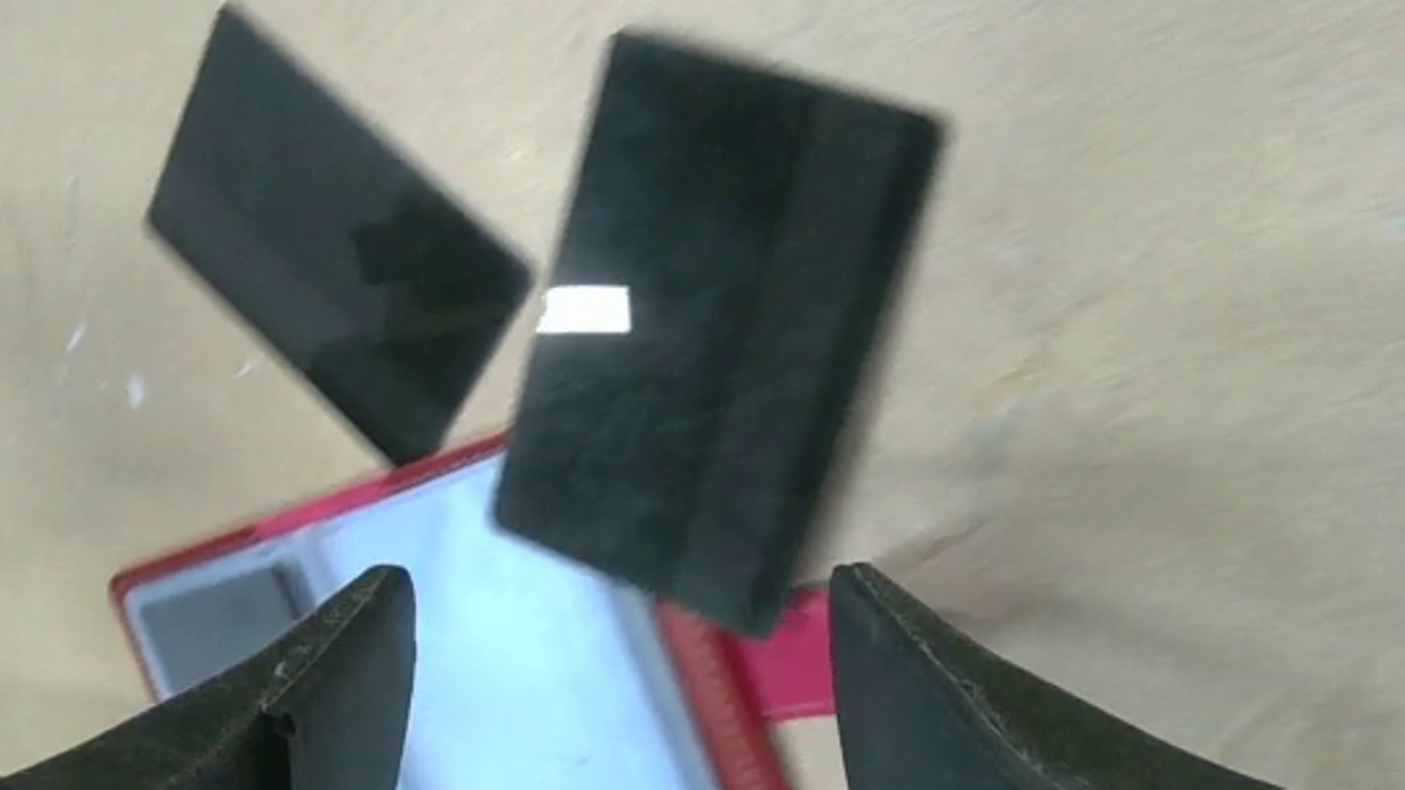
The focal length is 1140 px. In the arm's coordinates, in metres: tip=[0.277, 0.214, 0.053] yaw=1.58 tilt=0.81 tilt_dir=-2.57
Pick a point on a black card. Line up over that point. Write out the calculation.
Black card: pixel (752, 171)
Going straight down, the gripper lands at: (742, 515)
Error right in the image: about -0.001 m
Error up in the image: about 0.054 m
Image right, in the arm's axes = (cos(yaw), sin(yaw)) = (cos(1.58), sin(1.58)) = (-0.009, 1.000)
Image up, in the arm's axes = (-sin(yaw), cos(yaw)) = (-1.000, -0.009)
Move = error right * image right + error up * image up = -0.001 * (-0.009, 1.000) + 0.054 * (-1.000, -0.009) = (-0.054, -0.001) m
Target = tip + move = (0.277, 0.214) + (-0.054, -0.001) = (0.223, 0.213) m
Distance to move = sqrt((-0.054)^2 + (-0.001)^2) = 0.054 m
Lined up before moving (within 0.02 m)? 0.054 >= 0.02, so no
